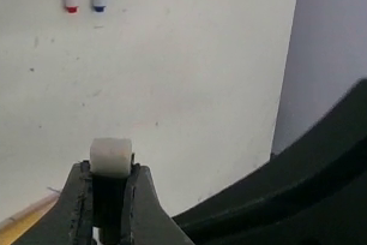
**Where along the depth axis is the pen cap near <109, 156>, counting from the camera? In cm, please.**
13.4 centimetres

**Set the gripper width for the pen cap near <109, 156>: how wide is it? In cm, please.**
1.2 centimetres

